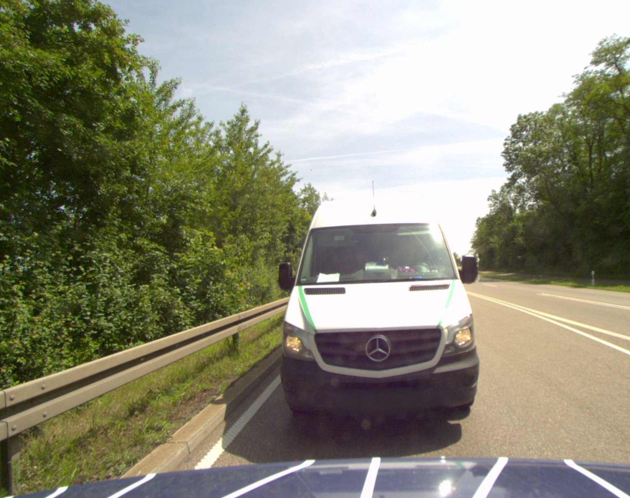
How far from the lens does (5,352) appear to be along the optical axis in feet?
17.7

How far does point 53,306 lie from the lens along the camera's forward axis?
263 inches

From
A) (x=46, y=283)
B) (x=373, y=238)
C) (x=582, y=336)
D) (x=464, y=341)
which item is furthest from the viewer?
(x=582, y=336)

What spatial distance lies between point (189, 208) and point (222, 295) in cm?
260

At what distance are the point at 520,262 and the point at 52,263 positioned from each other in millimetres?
63139

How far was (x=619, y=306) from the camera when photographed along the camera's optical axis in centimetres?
1149

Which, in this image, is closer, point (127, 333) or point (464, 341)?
point (464, 341)

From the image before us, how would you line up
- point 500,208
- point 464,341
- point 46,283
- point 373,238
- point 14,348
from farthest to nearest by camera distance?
1. point 500,208
2. point 46,283
3. point 14,348
4. point 373,238
5. point 464,341

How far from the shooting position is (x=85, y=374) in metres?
6.50

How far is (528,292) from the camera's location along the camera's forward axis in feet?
63.6

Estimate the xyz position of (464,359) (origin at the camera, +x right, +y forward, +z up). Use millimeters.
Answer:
(1419, 3257, -1025)

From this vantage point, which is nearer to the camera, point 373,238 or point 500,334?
point 373,238

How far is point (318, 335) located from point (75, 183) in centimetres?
618

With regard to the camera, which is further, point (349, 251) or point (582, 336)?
point (582, 336)

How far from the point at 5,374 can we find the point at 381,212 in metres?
5.40

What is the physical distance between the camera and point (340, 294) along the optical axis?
3.97 m

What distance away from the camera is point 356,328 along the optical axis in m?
3.25

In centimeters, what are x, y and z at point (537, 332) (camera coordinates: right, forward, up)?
(535, 807, -198)

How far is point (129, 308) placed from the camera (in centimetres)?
792

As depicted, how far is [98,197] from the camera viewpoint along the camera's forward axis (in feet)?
24.8

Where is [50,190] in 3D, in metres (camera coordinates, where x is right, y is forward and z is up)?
(-4.10, 6.91, 0.90)

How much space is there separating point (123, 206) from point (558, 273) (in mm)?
43879

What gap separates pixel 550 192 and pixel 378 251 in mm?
42877
